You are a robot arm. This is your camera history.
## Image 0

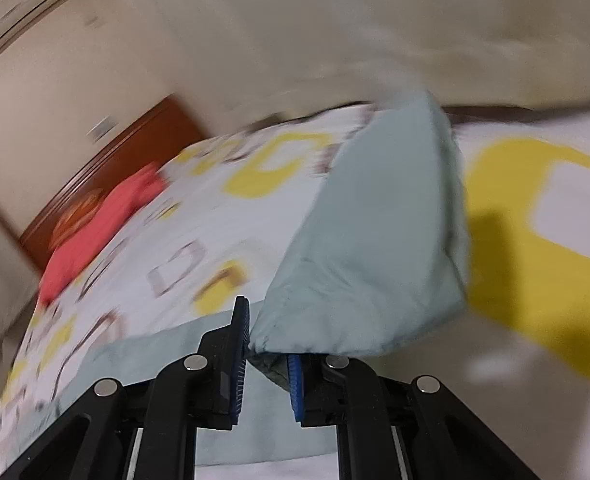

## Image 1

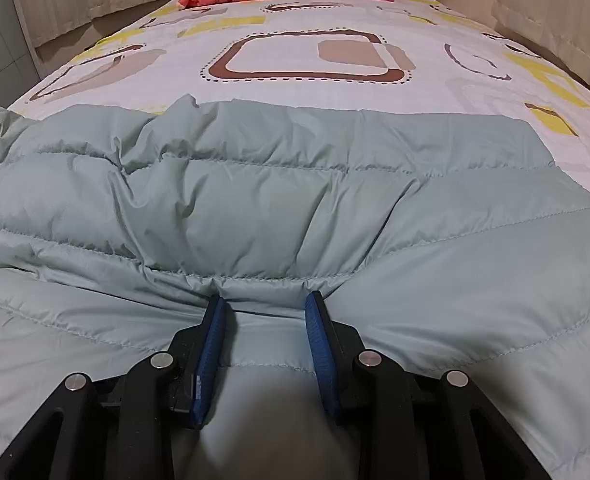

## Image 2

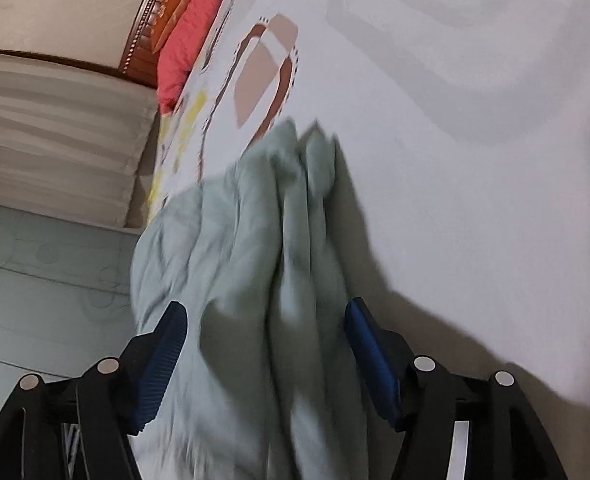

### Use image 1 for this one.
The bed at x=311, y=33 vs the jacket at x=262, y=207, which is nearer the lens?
the jacket

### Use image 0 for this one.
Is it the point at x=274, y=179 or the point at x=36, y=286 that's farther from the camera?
the point at x=36, y=286

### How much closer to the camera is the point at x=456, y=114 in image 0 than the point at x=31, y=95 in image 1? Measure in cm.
6.2 cm

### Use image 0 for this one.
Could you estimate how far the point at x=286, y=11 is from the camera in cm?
approx. 41.9 cm

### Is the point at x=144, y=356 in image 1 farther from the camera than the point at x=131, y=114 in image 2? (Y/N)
N

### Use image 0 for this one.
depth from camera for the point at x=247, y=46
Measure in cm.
approx. 58.1 cm

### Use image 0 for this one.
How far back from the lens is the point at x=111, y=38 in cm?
approx. 127.4 cm

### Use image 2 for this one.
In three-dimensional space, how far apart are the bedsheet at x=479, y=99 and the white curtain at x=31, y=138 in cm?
approx. 224.6 cm

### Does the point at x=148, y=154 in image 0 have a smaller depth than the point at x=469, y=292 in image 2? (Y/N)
N

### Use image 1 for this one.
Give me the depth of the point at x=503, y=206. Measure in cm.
approx. 11.7 cm

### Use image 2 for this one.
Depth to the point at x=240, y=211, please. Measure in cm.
approx. 14.6 cm

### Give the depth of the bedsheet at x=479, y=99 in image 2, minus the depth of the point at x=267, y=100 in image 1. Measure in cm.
-15.8 cm

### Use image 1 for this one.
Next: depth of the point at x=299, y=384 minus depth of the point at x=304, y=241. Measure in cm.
approx. -2.4 cm

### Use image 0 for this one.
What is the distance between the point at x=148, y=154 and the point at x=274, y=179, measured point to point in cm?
approx. 137.0 cm

